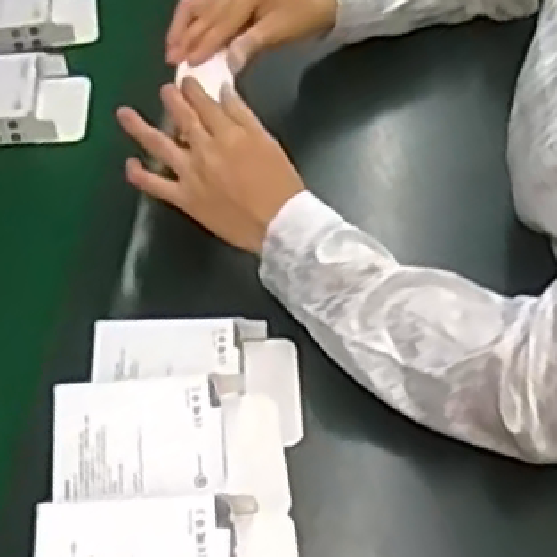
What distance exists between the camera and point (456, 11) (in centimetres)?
92.2

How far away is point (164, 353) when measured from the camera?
689 millimetres

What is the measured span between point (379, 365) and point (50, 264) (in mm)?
289

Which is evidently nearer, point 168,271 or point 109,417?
point 109,417

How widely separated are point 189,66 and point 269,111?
0.176m

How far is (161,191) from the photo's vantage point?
2.362 ft

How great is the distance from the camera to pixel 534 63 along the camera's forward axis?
0.747m

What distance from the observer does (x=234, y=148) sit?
701 millimetres

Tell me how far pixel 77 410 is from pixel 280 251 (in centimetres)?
17.7

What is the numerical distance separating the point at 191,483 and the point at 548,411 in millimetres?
212

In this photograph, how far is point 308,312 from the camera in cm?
69.3

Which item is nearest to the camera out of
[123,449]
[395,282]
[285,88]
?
[123,449]

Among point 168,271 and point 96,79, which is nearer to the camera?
point 168,271

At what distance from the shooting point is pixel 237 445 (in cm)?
61.8

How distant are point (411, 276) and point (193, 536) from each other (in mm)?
234

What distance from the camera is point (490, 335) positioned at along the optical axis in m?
0.632

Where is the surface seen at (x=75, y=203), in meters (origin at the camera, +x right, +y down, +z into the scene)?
(-0.165, -0.061, 0.832)

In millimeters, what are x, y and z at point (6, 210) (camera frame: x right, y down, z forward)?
(-224, -56, 839)

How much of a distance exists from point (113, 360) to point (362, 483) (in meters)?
0.183

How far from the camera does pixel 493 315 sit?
65.0 cm

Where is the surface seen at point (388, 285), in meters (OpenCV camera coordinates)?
(0.070, 0.005, 0.663)

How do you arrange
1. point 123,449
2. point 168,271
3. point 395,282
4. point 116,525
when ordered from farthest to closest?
point 168,271
point 395,282
point 123,449
point 116,525

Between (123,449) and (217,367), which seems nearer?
(123,449)
